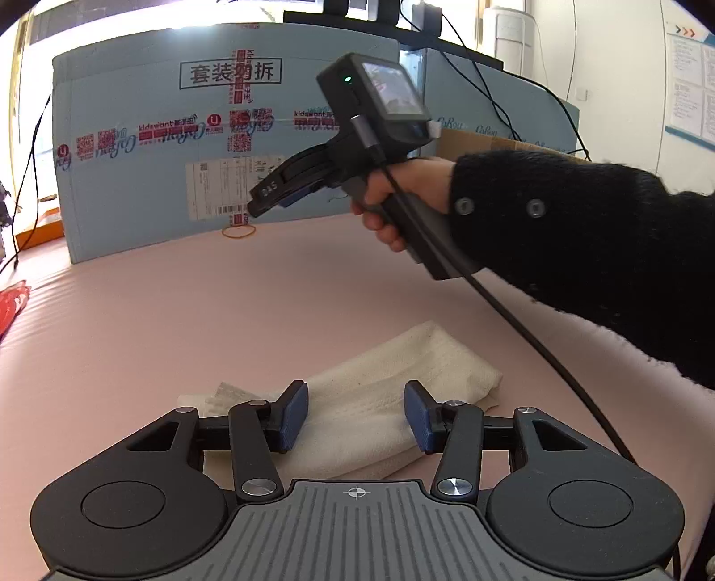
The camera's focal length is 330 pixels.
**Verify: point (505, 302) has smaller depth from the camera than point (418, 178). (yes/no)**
no

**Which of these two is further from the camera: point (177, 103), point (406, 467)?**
point (177, 103)

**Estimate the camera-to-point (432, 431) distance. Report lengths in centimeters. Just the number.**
9.8

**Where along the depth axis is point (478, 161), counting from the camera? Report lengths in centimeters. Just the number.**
19.4

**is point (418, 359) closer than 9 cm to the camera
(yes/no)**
no

